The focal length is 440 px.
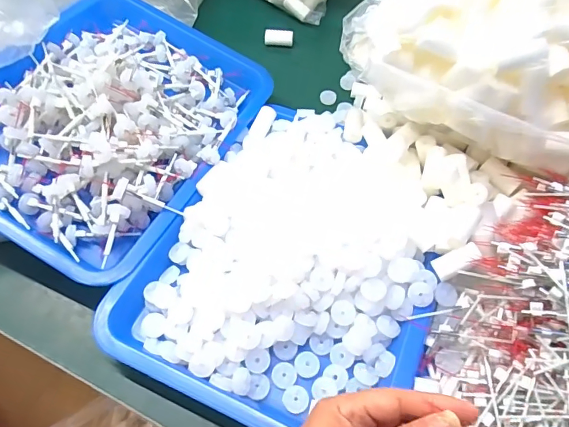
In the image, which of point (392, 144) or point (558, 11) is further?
point (392, 144)

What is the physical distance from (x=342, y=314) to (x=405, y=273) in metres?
0.065

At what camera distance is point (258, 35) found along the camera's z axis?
0.668m

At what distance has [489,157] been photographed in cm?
45.0

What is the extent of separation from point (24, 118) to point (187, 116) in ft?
0.532

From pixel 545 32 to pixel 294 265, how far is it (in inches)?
10.93

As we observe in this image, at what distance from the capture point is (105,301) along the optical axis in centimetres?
38.2

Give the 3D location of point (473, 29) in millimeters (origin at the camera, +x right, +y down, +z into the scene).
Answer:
(156, -152, 367)

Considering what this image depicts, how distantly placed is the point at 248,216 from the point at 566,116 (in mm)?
294

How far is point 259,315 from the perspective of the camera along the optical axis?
15.06 inches

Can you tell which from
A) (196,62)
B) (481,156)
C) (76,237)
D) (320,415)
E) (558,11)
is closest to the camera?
(320,415)

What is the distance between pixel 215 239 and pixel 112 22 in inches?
13.09

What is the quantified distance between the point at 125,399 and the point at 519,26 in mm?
447

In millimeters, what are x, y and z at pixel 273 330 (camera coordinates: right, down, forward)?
(-9, 97, 368)

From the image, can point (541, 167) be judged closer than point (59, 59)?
Yes

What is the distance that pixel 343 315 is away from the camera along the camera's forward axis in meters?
0.380

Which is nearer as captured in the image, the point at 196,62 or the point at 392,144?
the point at 392,144

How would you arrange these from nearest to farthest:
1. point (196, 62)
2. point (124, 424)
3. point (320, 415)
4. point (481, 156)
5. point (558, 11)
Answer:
point (320, 415) → point (558, 11) → point (481, 156) → point (196, 62) → point (124, 424)

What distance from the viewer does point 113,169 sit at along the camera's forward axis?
1.396 feet

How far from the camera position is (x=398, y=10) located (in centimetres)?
38.9

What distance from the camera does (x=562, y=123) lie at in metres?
0.396

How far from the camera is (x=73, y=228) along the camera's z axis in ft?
1.357

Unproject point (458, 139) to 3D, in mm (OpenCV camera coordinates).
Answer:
(185, -78, 472)
